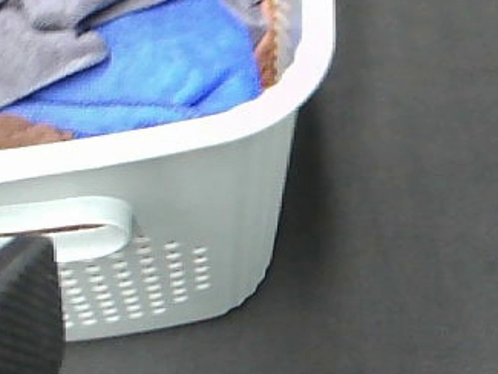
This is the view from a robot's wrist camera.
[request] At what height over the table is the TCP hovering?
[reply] 26cm
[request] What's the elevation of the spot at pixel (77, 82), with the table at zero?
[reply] 5cm
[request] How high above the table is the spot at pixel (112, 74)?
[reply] 6cm
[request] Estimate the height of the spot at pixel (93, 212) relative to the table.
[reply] 15cm
